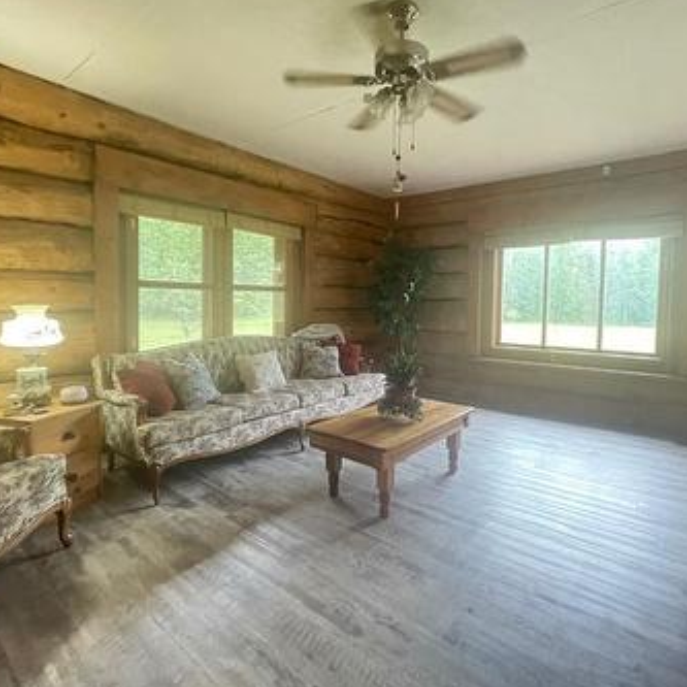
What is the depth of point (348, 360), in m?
4.723
